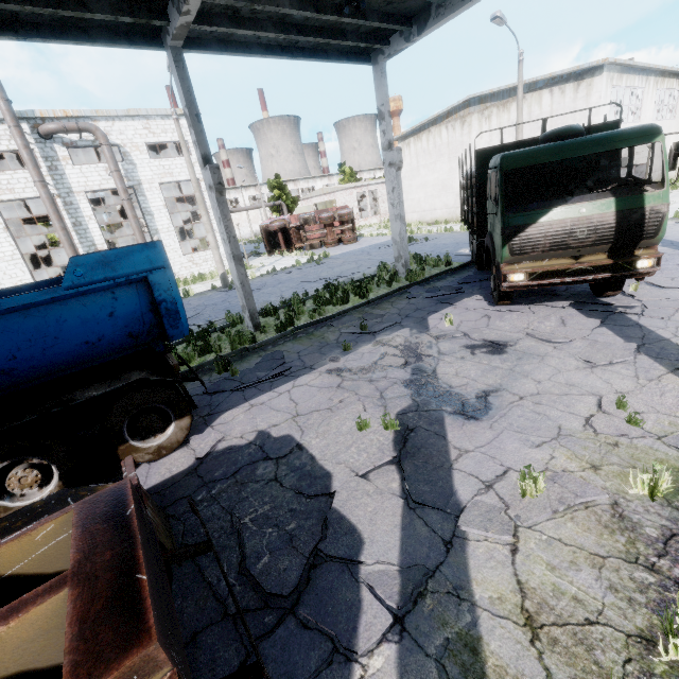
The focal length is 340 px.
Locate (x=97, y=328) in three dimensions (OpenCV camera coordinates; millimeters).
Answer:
(-3434, -158, 4809)

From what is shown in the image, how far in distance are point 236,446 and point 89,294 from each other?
3.03m

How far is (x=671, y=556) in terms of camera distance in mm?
2949

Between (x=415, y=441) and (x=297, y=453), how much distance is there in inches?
68.6

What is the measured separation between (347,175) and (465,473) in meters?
63.8

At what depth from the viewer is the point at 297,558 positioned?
345 cm

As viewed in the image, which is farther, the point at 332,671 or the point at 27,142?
the point at 27,142

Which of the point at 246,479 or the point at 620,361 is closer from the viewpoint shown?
the point at 246,479

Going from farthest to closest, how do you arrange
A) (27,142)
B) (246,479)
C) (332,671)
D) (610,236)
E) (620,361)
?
(27,142), (610,236), (620,361), (246,479), (332,671)

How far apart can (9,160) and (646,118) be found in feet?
162

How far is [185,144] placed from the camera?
56.0ft

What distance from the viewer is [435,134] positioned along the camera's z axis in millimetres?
28875

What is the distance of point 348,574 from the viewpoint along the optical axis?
3.25 metres

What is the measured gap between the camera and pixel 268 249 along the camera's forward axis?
30703 mm

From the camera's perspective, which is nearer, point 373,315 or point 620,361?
point 620,361

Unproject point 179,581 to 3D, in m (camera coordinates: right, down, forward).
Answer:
(-1.66, 2.52, 3.52)

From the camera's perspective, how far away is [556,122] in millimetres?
21922

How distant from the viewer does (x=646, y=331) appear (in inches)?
260

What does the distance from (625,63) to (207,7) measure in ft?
80.4

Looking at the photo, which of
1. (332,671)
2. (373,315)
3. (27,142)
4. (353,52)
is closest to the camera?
(332,671)

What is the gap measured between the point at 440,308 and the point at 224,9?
30.5 ft

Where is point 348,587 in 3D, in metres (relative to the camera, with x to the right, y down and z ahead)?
(0.08, 2.30, 3.15)

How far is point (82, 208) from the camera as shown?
22.0 metres
